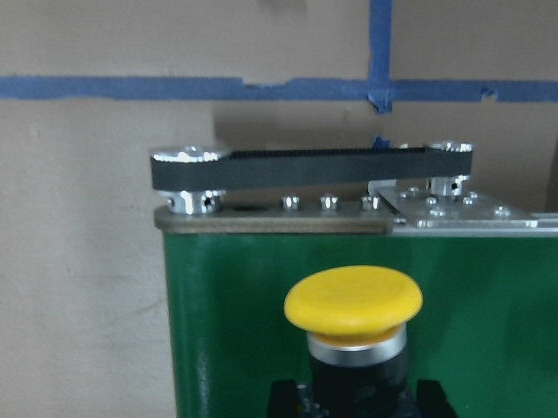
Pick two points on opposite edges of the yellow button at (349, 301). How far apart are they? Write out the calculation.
Physical size ≈ 4.0 cm
Endpoints: (285, 301), (422, 301)
Size in pixels = 422 − 285 = 137 px
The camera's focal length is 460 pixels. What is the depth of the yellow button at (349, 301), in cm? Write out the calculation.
Distance = focal length × physical size ÷ size in pixels = 460 × 4.0 ÷ 137 = 13.4 cm
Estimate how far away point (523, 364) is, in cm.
18.0
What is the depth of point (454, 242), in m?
0.162
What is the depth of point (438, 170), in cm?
18.3
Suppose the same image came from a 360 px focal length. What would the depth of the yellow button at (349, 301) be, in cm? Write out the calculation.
Distance = focal length × physical size ÷ size in pixels = 360 × 4.0 ÷ 137 = 10.5 cm
